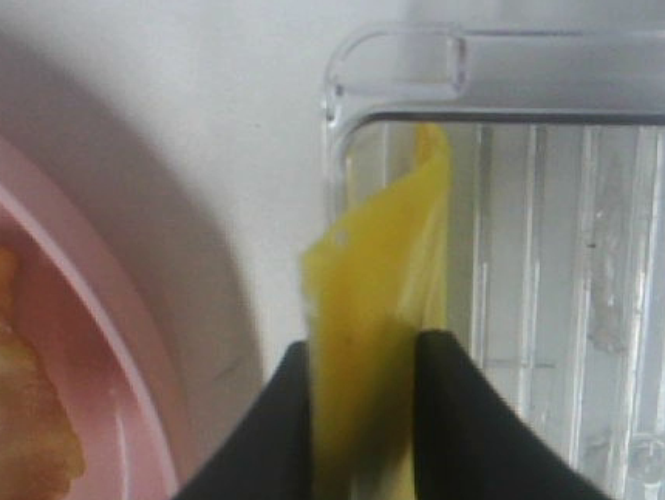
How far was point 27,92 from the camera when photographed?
16.8cm

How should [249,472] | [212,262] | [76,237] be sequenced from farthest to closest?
1. [212,262]
2. [76,237]
3. [249,472]

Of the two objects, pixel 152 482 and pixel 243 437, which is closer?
pixel 243 437

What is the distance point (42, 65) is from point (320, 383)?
104 millimetres

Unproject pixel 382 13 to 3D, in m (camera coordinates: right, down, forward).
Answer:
(0.010, -0.048, 0.152)

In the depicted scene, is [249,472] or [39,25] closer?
[249,472]

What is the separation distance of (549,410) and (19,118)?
13.3 cm

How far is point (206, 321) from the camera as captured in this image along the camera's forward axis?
178 millimetres

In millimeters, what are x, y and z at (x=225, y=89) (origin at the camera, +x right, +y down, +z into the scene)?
(-23, -34, 162)

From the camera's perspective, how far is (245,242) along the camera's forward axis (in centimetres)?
17.2

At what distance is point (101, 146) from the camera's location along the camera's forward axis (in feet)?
0.556

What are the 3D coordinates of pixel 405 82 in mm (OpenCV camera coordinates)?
(15, -34, 155)

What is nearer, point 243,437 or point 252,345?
point 243,437

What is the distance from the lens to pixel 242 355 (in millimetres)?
180

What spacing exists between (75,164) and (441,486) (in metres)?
0.112

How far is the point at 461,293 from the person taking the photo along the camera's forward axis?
6.65 inches

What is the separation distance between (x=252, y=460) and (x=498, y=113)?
96 mm

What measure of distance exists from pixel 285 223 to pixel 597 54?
0.241 ft

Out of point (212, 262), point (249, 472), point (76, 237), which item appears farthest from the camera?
point (212, 262)

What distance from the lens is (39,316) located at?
0.173 meters

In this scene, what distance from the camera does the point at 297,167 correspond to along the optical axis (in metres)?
0.165

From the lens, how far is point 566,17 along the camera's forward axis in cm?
14.7

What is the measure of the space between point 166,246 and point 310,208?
34 millimetres
